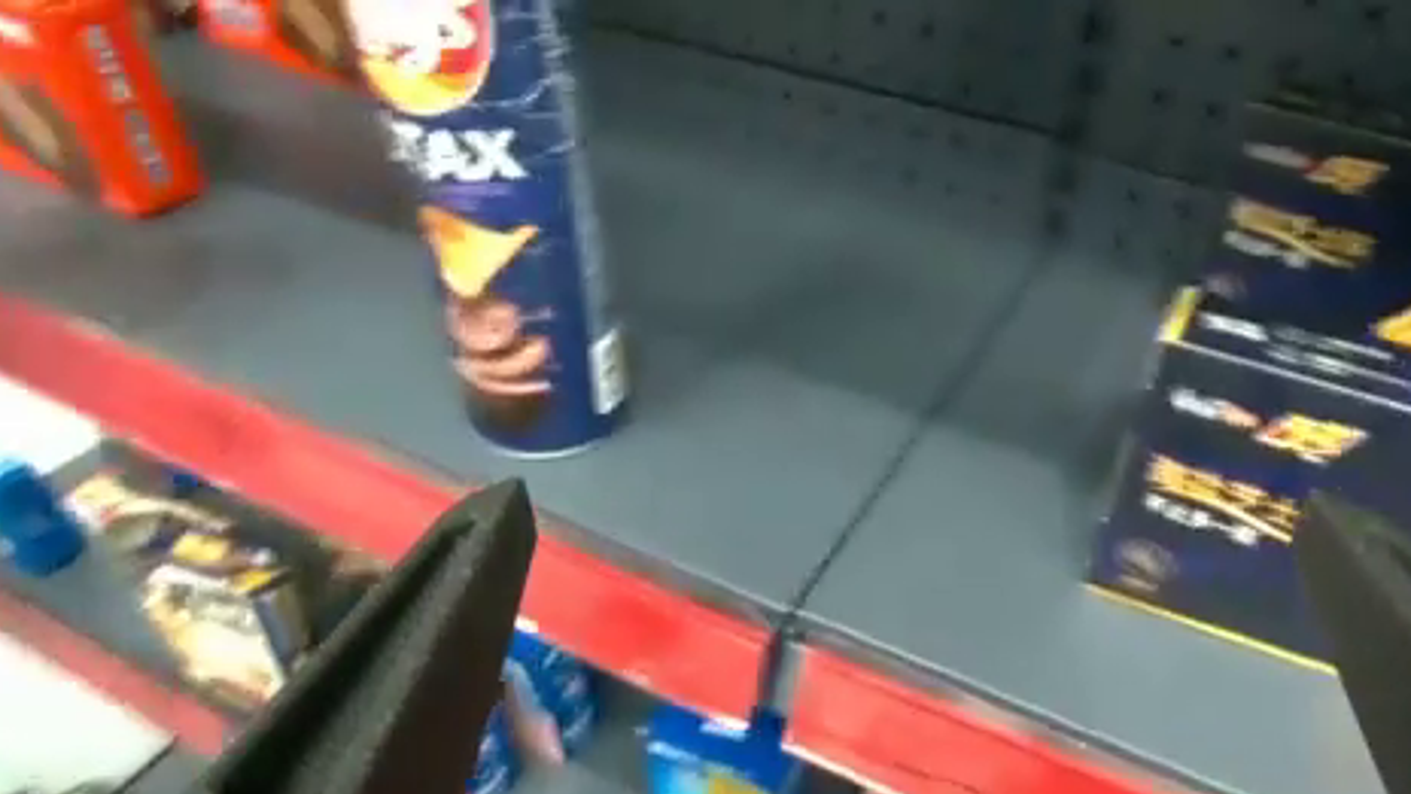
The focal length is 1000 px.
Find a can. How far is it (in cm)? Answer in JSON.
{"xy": [466, 59], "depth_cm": 28.7}
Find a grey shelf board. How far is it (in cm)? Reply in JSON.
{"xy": [816, 290], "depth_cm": 49.7}
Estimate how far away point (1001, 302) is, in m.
0.503
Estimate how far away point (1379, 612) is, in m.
0.105
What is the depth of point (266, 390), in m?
0.423
